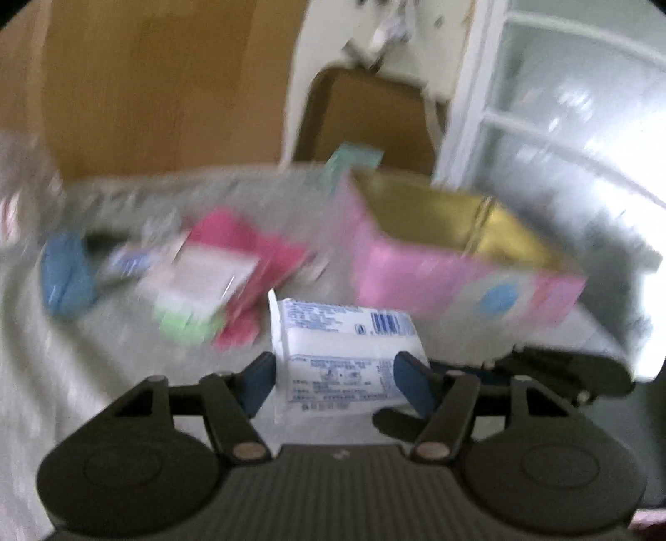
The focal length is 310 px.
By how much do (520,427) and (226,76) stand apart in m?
0.503

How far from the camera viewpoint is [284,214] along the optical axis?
43.9 cm

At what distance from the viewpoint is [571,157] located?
429 millimetres

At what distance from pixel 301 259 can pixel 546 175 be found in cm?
51.3

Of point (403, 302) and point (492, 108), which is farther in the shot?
point (492, 108)

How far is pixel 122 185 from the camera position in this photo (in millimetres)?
364

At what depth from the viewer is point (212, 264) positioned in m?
0.244

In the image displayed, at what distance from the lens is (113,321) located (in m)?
0.206

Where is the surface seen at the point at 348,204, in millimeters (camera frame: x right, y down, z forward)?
(11, -101, 389)

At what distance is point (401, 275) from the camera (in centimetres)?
25.9

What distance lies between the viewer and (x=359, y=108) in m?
0.484

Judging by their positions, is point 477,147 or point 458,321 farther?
point 477,147

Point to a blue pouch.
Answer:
(67, 271)

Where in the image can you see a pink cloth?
(254, 249)

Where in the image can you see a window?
(561, 124)

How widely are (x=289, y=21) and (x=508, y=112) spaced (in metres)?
0.476

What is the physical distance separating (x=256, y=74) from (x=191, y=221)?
0.248m

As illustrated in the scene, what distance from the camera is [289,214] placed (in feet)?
1.451

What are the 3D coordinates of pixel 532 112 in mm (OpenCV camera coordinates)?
(395, -350, 470)

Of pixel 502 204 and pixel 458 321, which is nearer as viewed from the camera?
pixel 458 321
